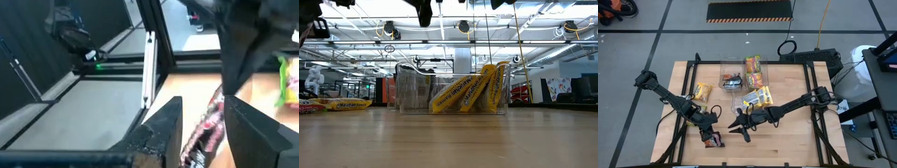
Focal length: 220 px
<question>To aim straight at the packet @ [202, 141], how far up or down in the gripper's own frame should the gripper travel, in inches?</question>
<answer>down: 4 inches</answer>
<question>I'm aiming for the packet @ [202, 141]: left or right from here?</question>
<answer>right</answer>
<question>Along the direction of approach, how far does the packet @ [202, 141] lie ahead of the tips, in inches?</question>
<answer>4 inches</answer>
